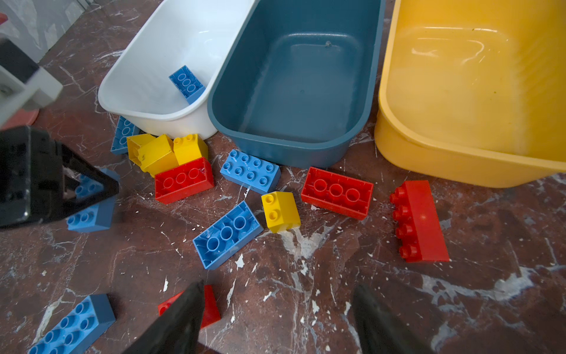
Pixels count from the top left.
- how far do I still have to push forward to be even with the blue oblong brick @ x=250, y=171
- Along where the gripper points, the separation between its tips and the blue oblong brick @ x=250, y=171 is 0.143 m.
- Which way in the onboard image, up or down, gets the tool pointing at the white container @ x=147, y=61?
- In the wrist camera image, pointing straight at the white container @ x=147, y=61 requires the gripper to move up.
- how far is the red oblong brick @ x=183, y=181 off the gripper centerline, left or right?
- The side offset from the fingertips to the red oblong brick @ x=183, y=181 works out to 0.110 m left.
- how far do the fingers have to go forward to get to the yellow container @ x=460, y=91
- The axial distance from the jaws to the yellow container @ x=460, y=91 is 0.197 m.
- Please say if the yellow container @ x=460, y=91 is on the left or right of the tool.
- From the hand's current position, the yellow container @ x=460, y=91 is to the right.
- Which direction along each gripper axis, and how far, to get the fingertips on the teal container @ x=306, y=91?
- The fingertips will meet the teal container @ x=306, y=91 after a gripper-frame move of 0.039 m right, 0.065 m up and 0.237 m forward.
- If the gripper were to line up with the white container @ x=147, y=61, would it shift left or right?
- To center on the white container @ x=147, y=61, the arm must translate left.
